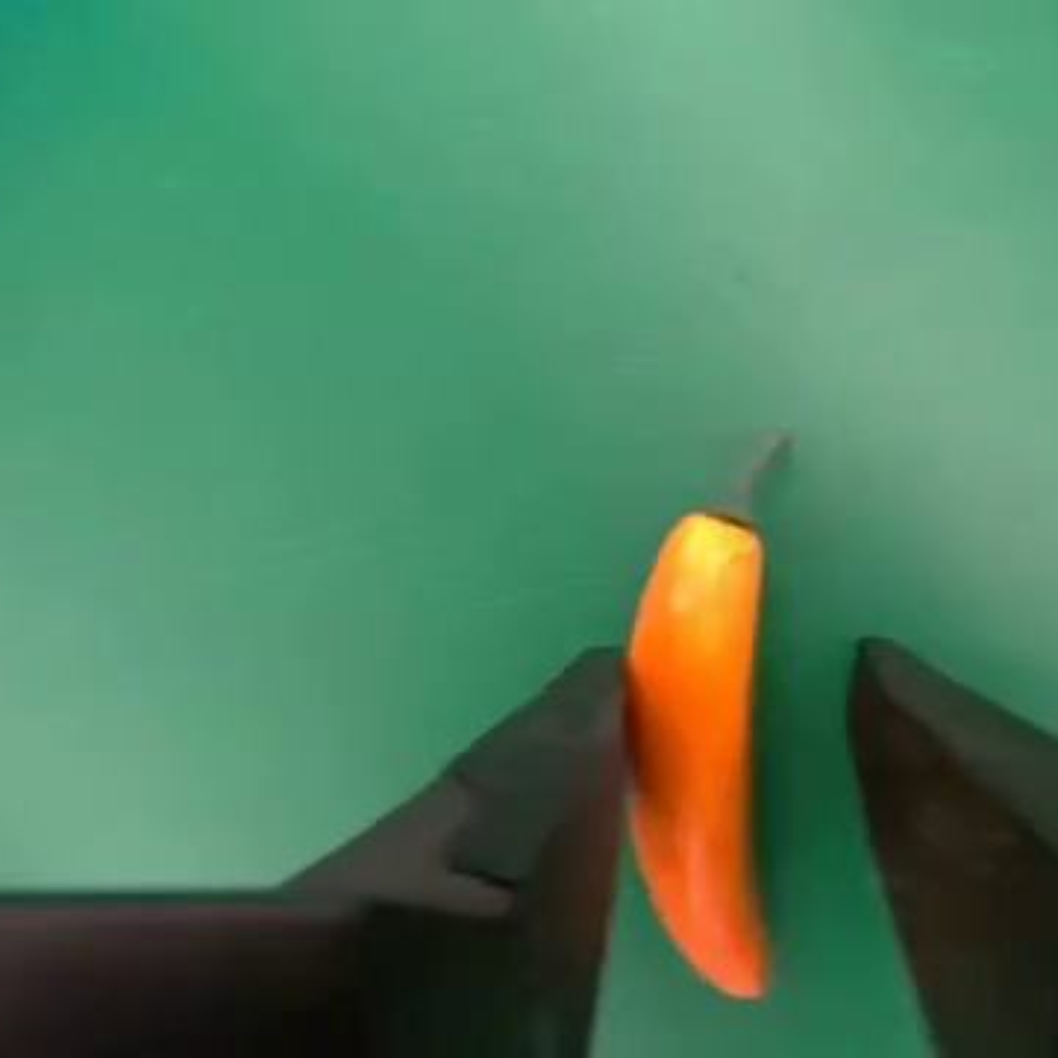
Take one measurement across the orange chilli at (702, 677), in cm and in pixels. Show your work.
True size ≈ 5.1 cm
Endpoints: (692, 966), (709, 508)
Apparent size = √((709 - 692)² + (966 - 508)²) = 458 px
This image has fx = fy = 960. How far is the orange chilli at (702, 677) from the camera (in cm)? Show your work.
Distance from the camera = focal length · true size / apparent size = 960 · 5.1 / 458 = 10.7 cm
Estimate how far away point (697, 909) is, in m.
0.101
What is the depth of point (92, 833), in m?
0.134
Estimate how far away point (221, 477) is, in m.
0.132
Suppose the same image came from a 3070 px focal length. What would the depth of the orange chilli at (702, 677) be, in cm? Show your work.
Distance from the camera = focal length · true size / apparent size = 3070 · 5.1 / 458 = 34.2 cm
